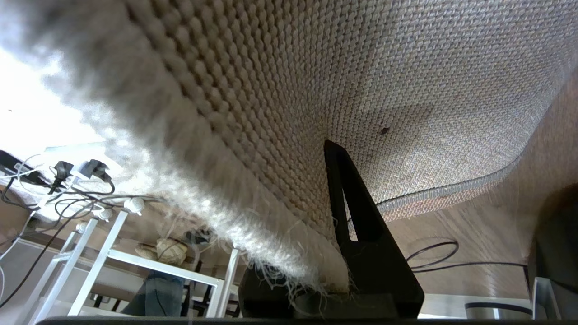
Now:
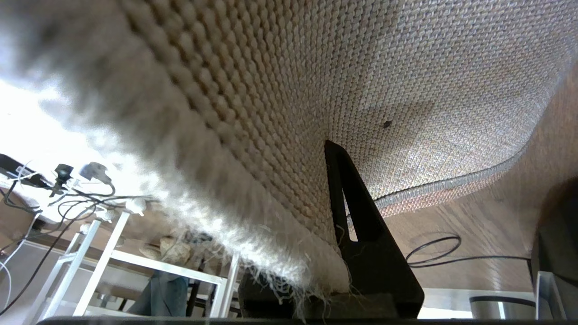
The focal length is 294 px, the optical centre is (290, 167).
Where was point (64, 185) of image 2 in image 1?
[63, 183]
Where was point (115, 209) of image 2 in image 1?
[112, 208]
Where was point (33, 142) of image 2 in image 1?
[33, 139]
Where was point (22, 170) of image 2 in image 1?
[21, 167]
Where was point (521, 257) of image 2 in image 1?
[517, 263]
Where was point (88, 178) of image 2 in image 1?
[88, 176]
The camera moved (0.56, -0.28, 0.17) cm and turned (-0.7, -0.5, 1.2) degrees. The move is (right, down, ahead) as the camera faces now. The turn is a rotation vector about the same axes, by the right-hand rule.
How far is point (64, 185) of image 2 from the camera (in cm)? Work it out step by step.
In image 1: (63, 183)
Lens distortion: small
With the camera's turn undone = (63, 183) rotated by (0.7, 0.5, -1.2) degrees = (68, 184)
Parallax in x = 68 − 64 = 4 px, too small to triangulate
Depth ≈ 60.1 cm
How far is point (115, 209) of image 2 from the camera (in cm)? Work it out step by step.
In image 1: (112, 208)
Lens distortion: small
With the camera's turn undone = (112, 208) rotated by (0.7, 0.5, -1.2) degrees = (117, 208)
Parallax in x = 117 − 115 = 2 px, too small to triangulate
Depth ≈ 88.6 cm
